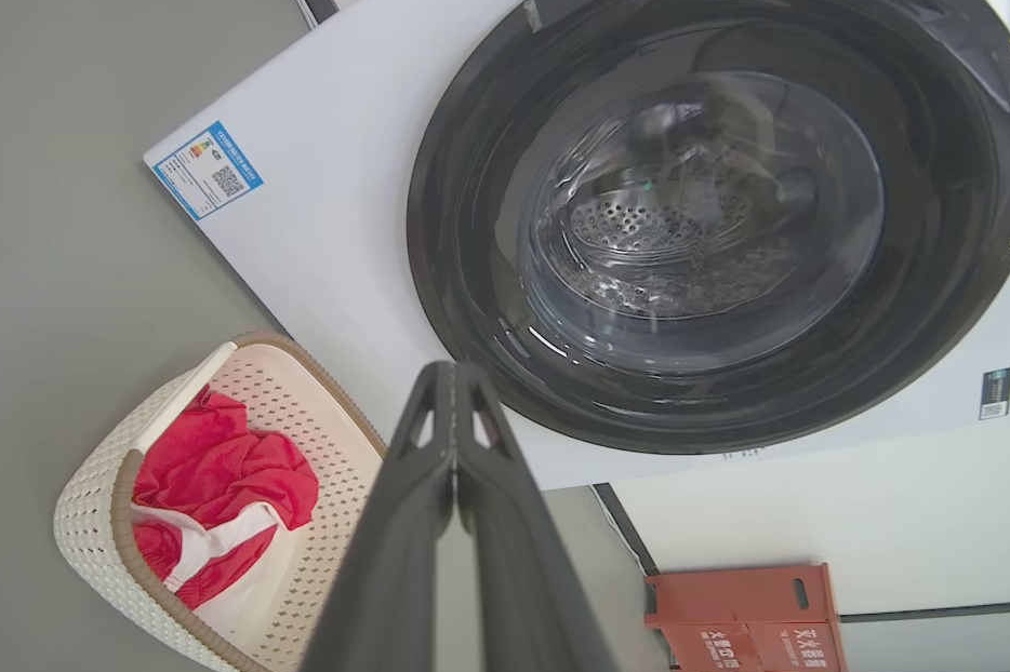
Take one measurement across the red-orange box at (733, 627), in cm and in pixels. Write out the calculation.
Actual size ≈ 44.7 cm
Edges: (662, 632), (838, 622)
Size in pixels = √((838 - 662)² + (632 - 622)²) = 176 px
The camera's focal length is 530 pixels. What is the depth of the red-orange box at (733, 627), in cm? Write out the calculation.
Depth = focal length · actual size / size in pixels = 530 · 44.7 / 176 = 134.6 cm
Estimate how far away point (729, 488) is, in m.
1.307
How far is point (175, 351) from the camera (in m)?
0.537
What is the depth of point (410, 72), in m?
0.412
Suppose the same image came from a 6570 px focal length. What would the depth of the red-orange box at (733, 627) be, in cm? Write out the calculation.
Depth = focal length · actual size / size in pixels = 6570 · 44.7 / 176 = 1668.6 cm
